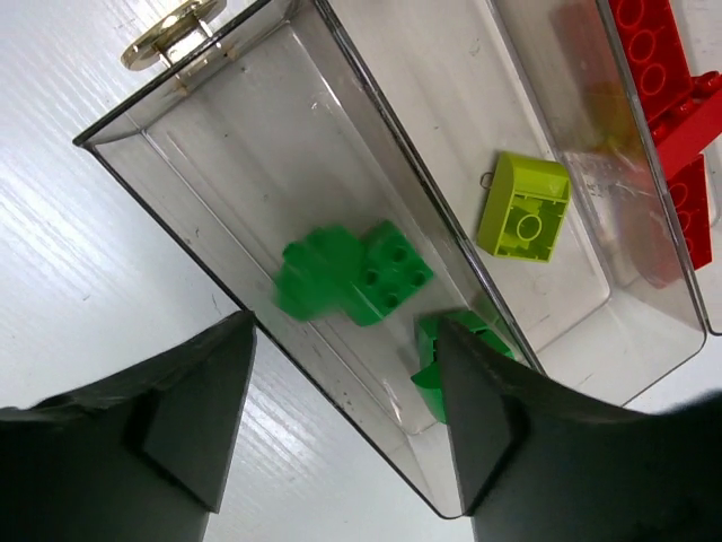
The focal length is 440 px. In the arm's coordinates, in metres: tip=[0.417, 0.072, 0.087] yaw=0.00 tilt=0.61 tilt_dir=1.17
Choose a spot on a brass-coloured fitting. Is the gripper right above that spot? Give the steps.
Brass-coloured fitting: pixel (170, 27)
Where the gripper would land: (317, 274)
Error right in the picture ≈ -0.047 m
Error up in the picture ≈ 0.091 m
Picture right, in the arm's axes = (cos(yaw), sin(yaw)) = (cos(0.00), sin(0.00)) = (1.000, 0.000)
Picture up, in the arm's axes = (-sin(yaw), cos(yaw)) = (0.000, 1.000)
Move = error right × picture right + error up × picture up = -0.047 × (1.000, 0.000) + 0.091 × (0.000, 1.000) = (-0.047, 0.091) m
Target = tip + move = (0.417, 0.072) + (-0.047, 0.091) = (0.370, 0.163) m
Length of the move = √((-0.047)² + 0.091²) = 0.102 m
Lined up (within 0.02 m)? 0.102 ≥ 0.02, so no
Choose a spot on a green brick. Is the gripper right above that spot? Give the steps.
Green brick: pixel (378, 277)
Where the gripper would land: (317, 274)
Error right in the picture ≈ 0.027 m
Error up in the picture ≈ -0.002 m
Picture right, in the arm's axes = (cos(yaw), sin(yaw)) = (cos(0.00), sin(0.00)) = (1.000, 0.000)
Picture up, in the arm's axes = (-sin(yaw), cos(yaw)) = (0.000, 1.000)
Move = error right × picture right + error up × picture up = 0.027 × (1.000, 0.000) + (-0.002) × (0.000, 1.000) = (0.027, -0.002) m
Target = tip + move = (0.417, 0.072) + (0.027, -0.002) = (0.444, 0.070) m
Length of the move = √(0.027² + (-0.002)²) = 0.027 m
Lined up (within 0.02 m)? 0.027 ≥ 0.02, so no
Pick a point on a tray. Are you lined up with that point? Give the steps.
Tray: pixel (193, 125)
Where the gripper would land: (317, 274)
Error right in the picture ≈ -0.047 m
Error up in the picture ≈ 0.063 m
Picture right, in the arm's axes = (cos(yaw), sin(yaw)) = (cos(0.00), sin(0.00)) = (1.000, 0.000)
Picture up, in the arm's axes = (-sin(yaw), cos(yaw)) = (0.000, 1.000)
Move = error right × picture right + error up × picture up = -0.047 × (1.000, 0.000) + 0.063 × (0.000, 1.000) = (-0.047, 0.063) m
Target = tip + move = (0.417, 0.072) + (-0.047, 0.063) = (0.370, 0.135) m
Length of the move = √((-0.047)² + 0.063²) = 0.079 m
Lined up (within 0.02 m)? 0.079 ≥ 0.02, so no
